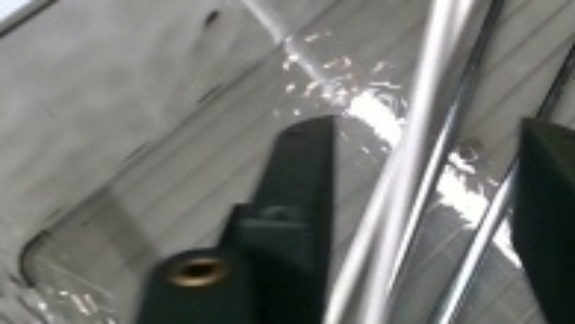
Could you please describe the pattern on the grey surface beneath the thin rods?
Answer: It has faint parallel lines running diagonally across it.
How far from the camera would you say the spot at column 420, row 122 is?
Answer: About 204 millimetres from the camera.
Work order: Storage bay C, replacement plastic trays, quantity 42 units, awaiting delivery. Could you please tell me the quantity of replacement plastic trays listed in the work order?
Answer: The work order lists 42 units of replacement plastic trays.
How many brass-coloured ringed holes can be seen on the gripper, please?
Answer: One.
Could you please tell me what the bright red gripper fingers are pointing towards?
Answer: The gripper fingers are black, not red.
